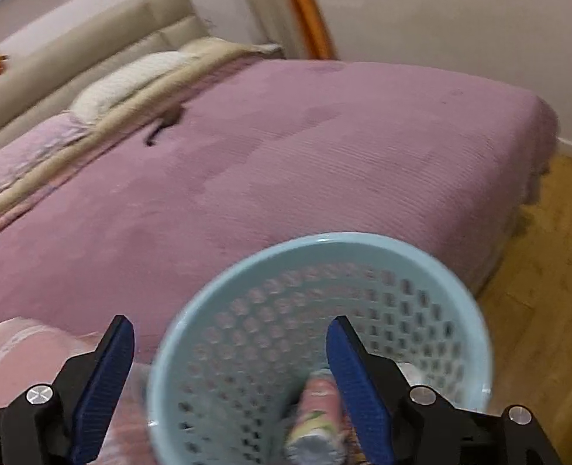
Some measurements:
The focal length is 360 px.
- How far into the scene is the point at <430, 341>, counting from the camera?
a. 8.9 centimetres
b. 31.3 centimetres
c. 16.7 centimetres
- b
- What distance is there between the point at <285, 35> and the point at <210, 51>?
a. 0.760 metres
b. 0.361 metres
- a
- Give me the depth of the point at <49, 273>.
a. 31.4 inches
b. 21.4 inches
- a
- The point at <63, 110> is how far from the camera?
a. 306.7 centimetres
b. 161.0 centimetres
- b
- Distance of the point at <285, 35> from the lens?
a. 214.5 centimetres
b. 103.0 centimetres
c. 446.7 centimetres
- a
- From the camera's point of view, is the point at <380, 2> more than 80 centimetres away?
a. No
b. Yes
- b
